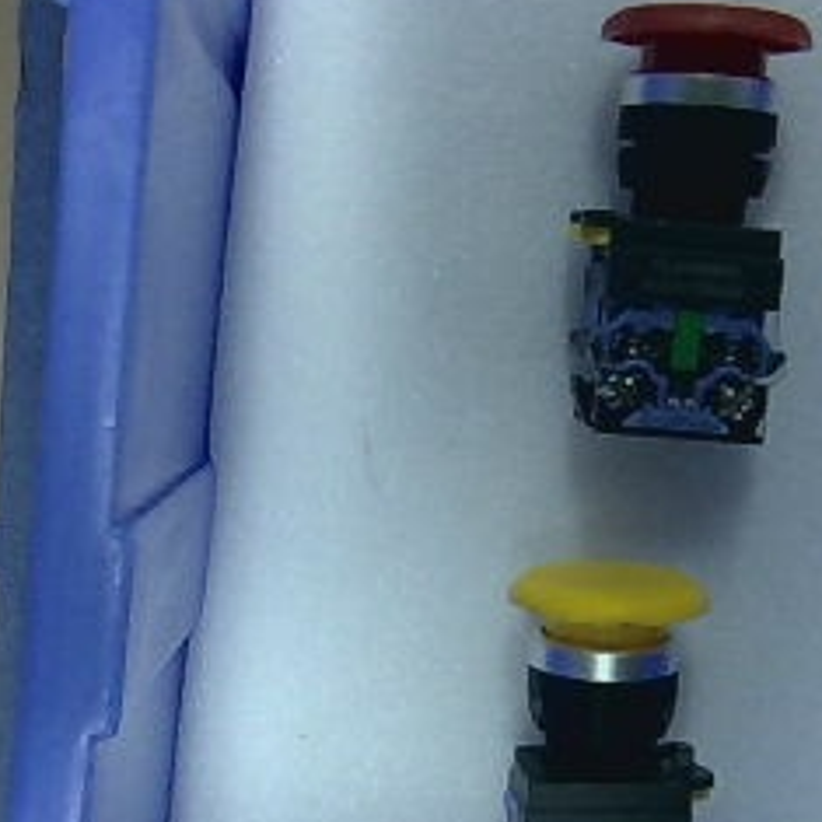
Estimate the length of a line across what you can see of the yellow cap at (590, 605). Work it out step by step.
Physical size ≈ 3.6 cm
Edge pixels: (515, 605), (708, 605)
Size in pixels = 708 − 515 = 193 px
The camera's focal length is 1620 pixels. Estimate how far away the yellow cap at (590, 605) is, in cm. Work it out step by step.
Distance from the camera = focal length × physical size ÷ size in pixels = 1620 × 3.6 ÷ 193 = 30.2 cm
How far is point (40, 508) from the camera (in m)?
0.23
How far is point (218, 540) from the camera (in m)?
0.33
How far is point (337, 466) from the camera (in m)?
0.33
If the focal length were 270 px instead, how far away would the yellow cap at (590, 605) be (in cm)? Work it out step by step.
Distance from the camera = focal length × physical size ÷ size in pixels = 270 × 3.6 ÷ 193 = 5.0 cm
